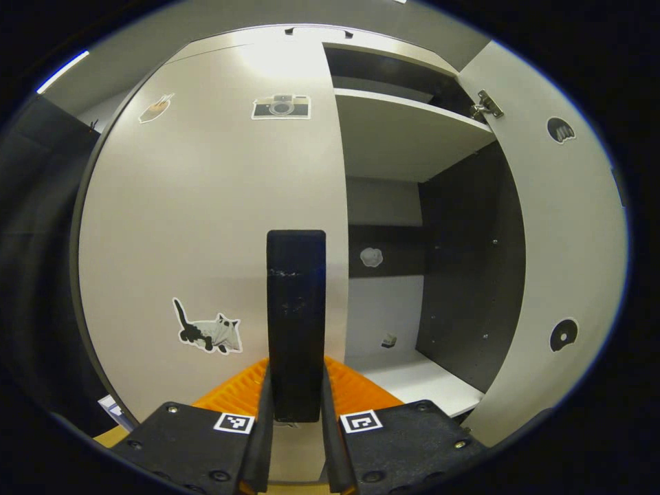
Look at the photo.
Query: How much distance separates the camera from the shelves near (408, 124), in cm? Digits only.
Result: 24.0
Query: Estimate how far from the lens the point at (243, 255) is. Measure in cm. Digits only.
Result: 14.9
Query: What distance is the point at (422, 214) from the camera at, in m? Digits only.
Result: 0.485
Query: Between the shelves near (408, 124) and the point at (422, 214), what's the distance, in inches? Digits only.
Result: 11.3
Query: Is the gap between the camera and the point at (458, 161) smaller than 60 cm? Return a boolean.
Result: true
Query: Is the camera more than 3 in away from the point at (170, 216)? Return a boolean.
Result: true
